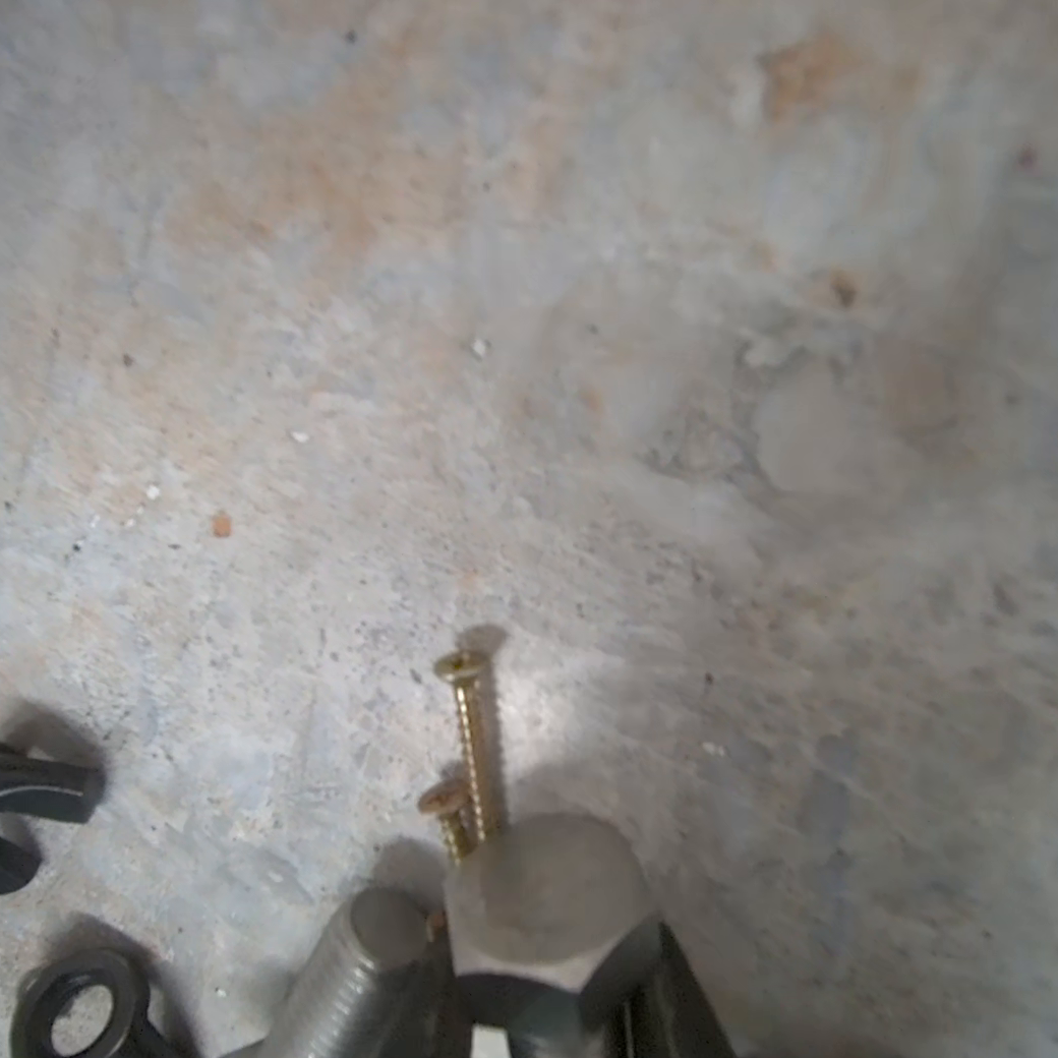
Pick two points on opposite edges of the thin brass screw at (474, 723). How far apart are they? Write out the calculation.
Real size ~ 2.5 cm
Edge pixels: (457, 650), (499, 828)
Apparent size = sqrt((499 - 457)**2 + (828 - 650)**2) = 183 px
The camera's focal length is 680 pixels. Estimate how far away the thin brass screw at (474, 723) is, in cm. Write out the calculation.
Depth = focal length * real size / apparent size = 680 * 2.5 / 183 = 9.3 cm
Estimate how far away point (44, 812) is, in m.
0.12
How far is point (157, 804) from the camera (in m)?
0.12
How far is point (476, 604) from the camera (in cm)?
9.1
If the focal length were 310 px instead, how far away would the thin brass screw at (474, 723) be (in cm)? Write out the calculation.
Depth = focal length * real size / apparent size = 310 * 2.5 / 183 = 4.2 cm
